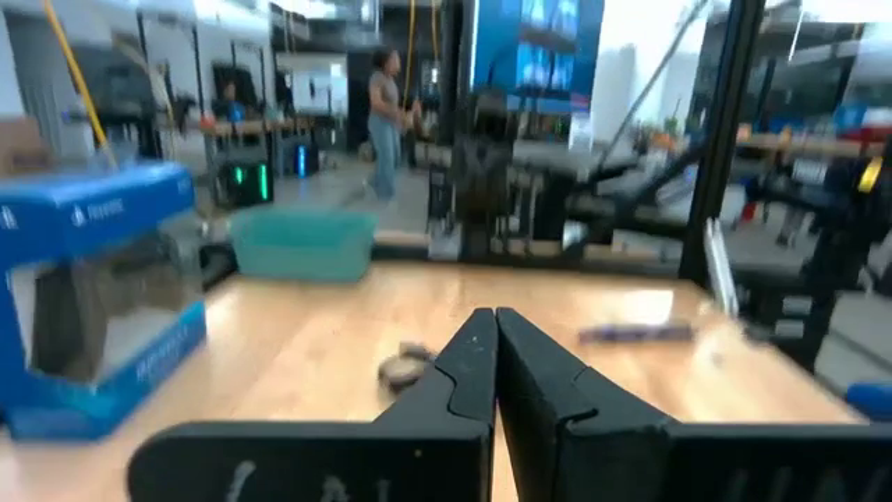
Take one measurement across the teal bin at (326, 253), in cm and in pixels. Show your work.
Physical span ≈ 19.4 cm
Edges: (232, 239), (371, 248)
Apparent span = √((371 - 232)² + (248 - 239)²) = 139 px
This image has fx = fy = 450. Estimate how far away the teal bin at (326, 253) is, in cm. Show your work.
Distance from the camera = focal length · physical span / apparent span = 450 · 19.4 / 139 = 62.8 cm
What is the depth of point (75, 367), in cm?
31.8
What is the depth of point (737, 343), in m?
0.538
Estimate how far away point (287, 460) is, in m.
0.036
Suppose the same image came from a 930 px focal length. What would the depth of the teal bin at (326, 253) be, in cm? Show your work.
Distance from the camera = focal length · physical span / apparent span = 930 · 19.4 / 139 = 129.8 cm
